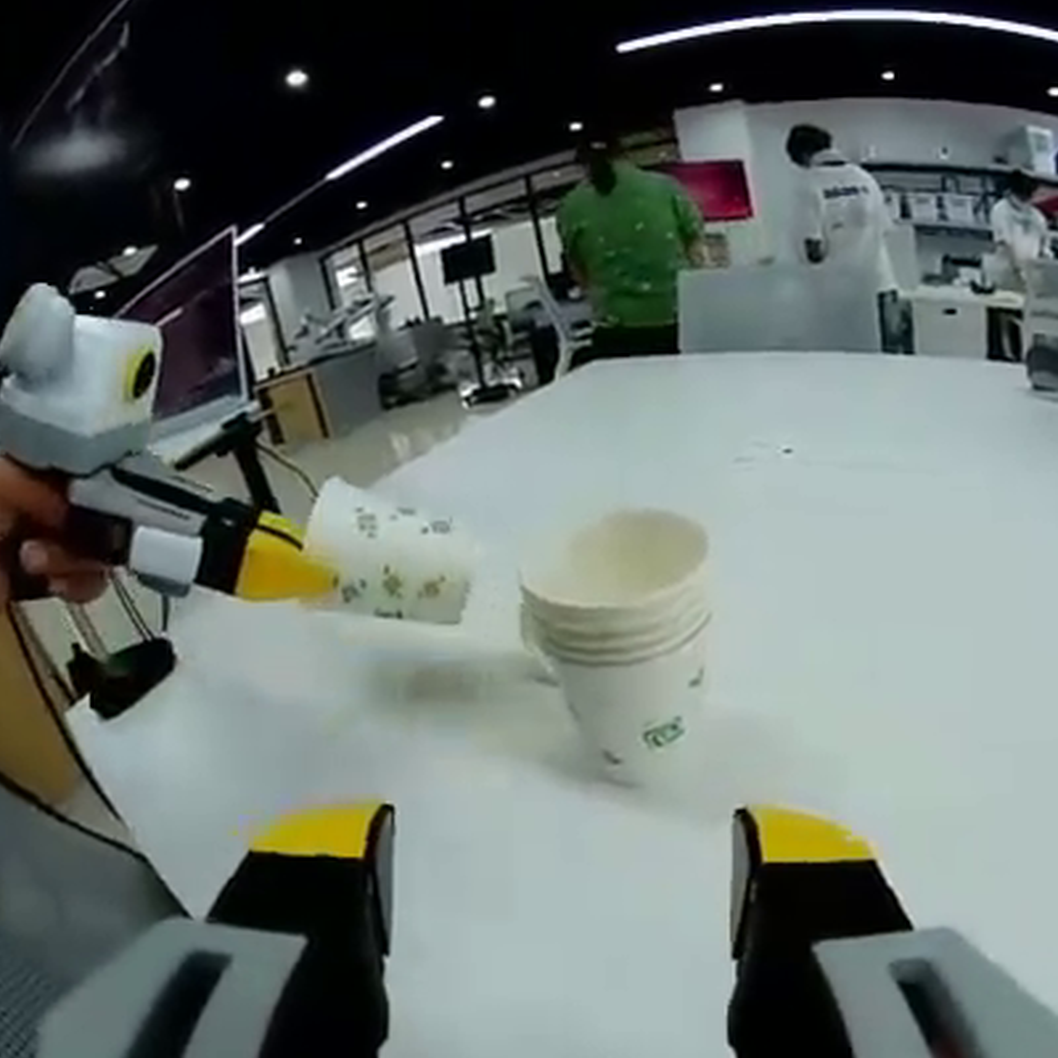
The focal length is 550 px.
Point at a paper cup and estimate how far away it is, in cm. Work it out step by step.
Location: (406, 564)
Edge pixels: (307, 536), (473, 583)
Size in the image = √((473 - 307)² + (583 - 536)²) = 173 px
Actual size ≈ 8.2 cm
Distance from the camera = focal length · actual size / size in the image = 550 · 8.2 / 173 = 26.1 cm
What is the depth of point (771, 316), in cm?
103.0
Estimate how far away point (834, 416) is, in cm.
61.7
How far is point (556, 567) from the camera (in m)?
0.23
